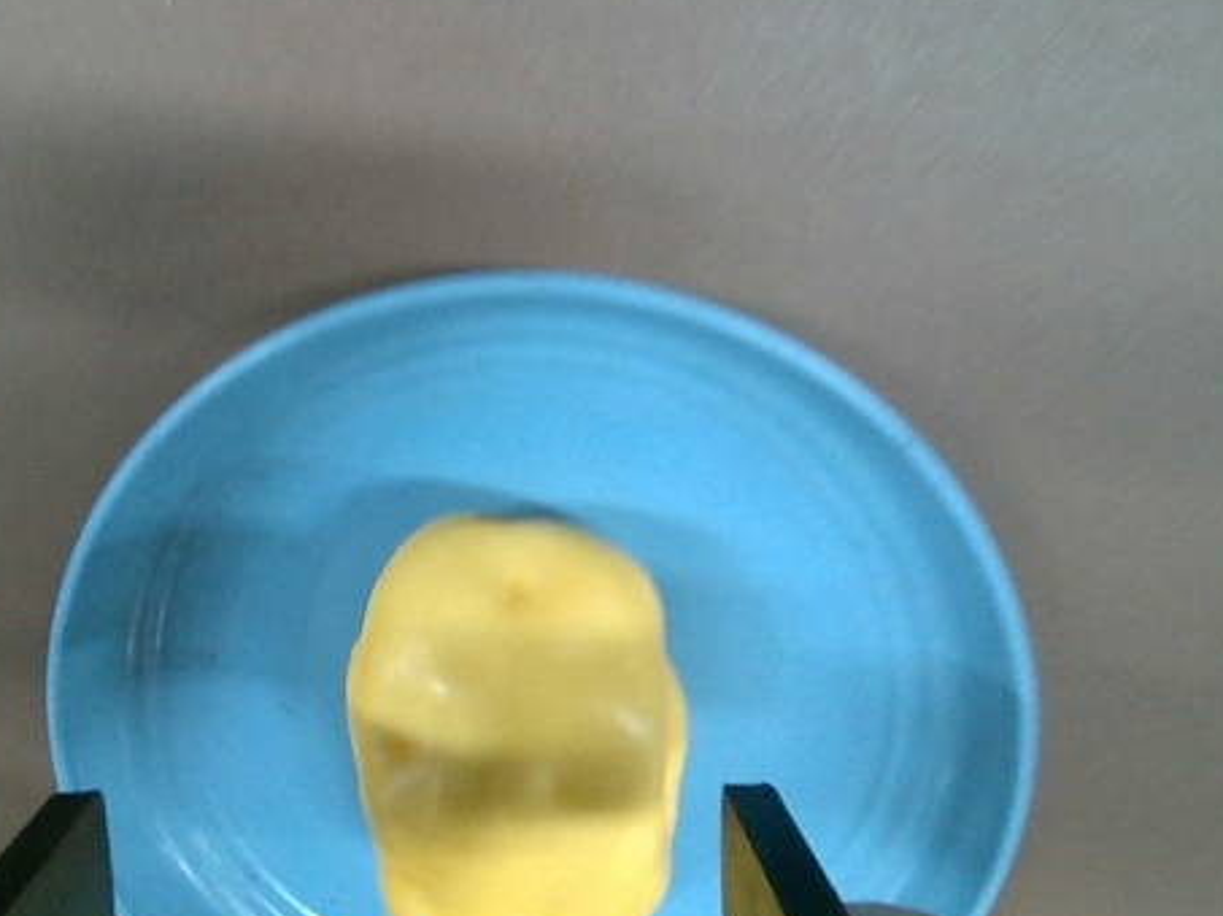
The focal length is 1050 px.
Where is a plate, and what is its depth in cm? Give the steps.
Location: (849, 647)
Opposite edges: (49, 679), (1032, 679)
Span in the image = 1032 - 49 = 983 px
True span: about 19.6 cm
Distance from the camera = focal length * true span / span in the image = 1050 * 19.6 / 983 = 20.9 cm
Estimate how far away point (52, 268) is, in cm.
21.7
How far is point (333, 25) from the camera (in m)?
0.199
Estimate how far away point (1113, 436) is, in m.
0.207
